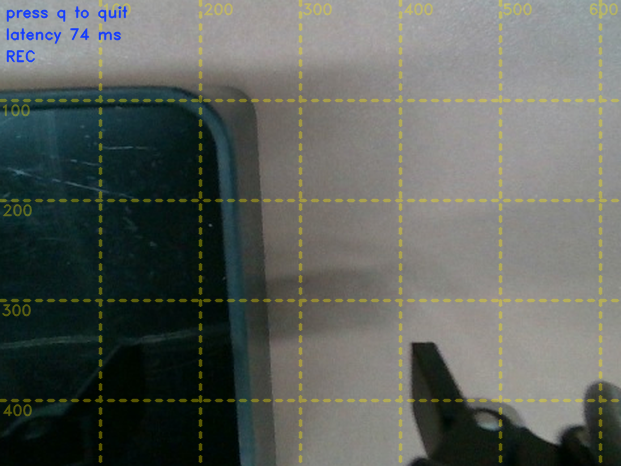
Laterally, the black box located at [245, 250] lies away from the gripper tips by 0.4 in to the left.
